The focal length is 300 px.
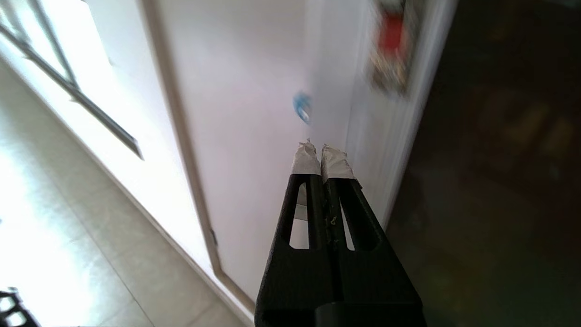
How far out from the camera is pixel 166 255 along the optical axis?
1.668 m

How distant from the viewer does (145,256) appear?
167.2 cm

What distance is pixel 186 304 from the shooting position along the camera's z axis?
1.466 m

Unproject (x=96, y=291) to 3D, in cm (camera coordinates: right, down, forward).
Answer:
(-97.4, 64.7, 153.6)

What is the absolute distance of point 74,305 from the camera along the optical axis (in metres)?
1.493

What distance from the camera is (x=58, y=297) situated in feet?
5.012

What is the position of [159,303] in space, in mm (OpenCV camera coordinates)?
(-636, 677, 1478)

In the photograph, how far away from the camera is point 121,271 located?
1619mm

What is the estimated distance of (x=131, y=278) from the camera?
5.189ft

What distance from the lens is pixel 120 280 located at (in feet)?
5.188

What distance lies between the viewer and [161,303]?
1473mm
